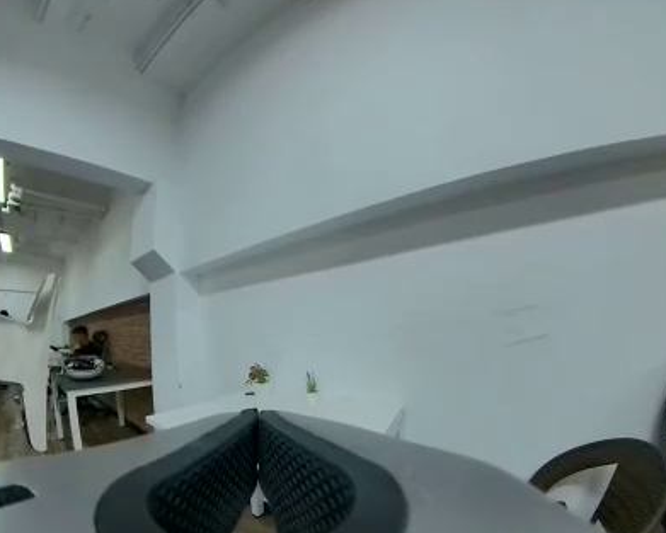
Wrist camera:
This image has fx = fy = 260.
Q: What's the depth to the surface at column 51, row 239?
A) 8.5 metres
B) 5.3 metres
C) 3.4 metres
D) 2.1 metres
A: C
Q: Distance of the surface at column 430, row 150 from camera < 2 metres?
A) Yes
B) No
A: A
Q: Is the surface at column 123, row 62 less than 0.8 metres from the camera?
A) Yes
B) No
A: B
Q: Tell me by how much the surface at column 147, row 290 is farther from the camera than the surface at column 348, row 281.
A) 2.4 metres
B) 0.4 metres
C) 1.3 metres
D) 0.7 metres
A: D
